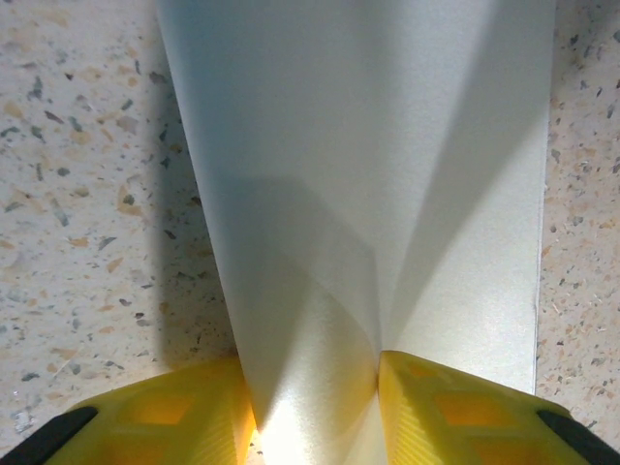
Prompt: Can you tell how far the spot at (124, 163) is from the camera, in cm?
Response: 7.1 cm.

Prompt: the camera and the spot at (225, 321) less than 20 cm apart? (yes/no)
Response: Yes.

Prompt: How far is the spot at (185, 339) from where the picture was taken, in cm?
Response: 8.4 cm.

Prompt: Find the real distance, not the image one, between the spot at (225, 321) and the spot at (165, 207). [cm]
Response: 2.9 cm.

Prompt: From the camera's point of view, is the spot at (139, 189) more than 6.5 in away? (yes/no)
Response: No.

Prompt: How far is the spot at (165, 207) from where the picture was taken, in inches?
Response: 3.0 in.

